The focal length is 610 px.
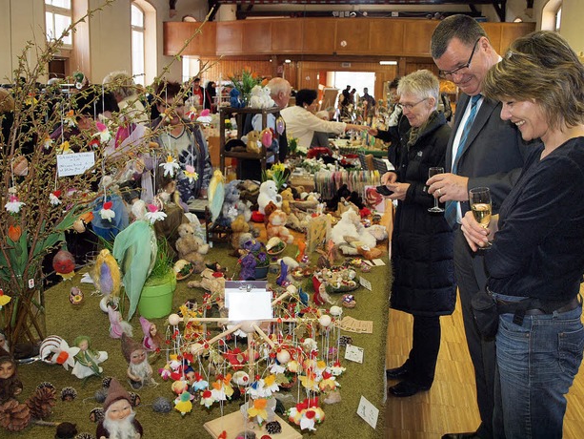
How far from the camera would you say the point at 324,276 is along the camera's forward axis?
2.42 m

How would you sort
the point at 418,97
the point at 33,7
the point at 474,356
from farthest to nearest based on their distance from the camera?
the point at 33,7
the point at 418,97
the point at 474,356

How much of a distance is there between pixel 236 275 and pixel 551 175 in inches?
57.2

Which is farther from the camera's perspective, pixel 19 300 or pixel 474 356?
pixel 474 356

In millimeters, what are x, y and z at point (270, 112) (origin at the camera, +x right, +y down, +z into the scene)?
(-140, -683, 3881)

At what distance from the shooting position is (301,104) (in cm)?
633

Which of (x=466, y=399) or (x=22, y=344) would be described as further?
(x=466, y=399)

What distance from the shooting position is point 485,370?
81.5 inches

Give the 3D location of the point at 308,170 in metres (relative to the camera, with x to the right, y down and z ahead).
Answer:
(0.13, -0.39, 4.78)

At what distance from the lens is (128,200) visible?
3.01 metres

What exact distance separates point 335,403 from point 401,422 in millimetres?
1330

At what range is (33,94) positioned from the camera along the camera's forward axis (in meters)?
1.58

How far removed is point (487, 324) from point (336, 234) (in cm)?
143

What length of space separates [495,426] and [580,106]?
98cm

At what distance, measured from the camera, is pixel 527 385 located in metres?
1.58

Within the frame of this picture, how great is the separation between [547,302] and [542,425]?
34 cm

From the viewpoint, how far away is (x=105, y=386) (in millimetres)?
1613

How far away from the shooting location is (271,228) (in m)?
3.05

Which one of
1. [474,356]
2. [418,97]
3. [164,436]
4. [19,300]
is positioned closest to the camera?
[164,436]

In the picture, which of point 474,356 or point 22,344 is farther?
point 474,356

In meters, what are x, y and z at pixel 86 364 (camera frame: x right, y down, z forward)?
(-0.56, 0.40, 1.67)

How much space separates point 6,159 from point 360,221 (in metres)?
1.99

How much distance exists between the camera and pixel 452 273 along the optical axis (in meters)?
2.78
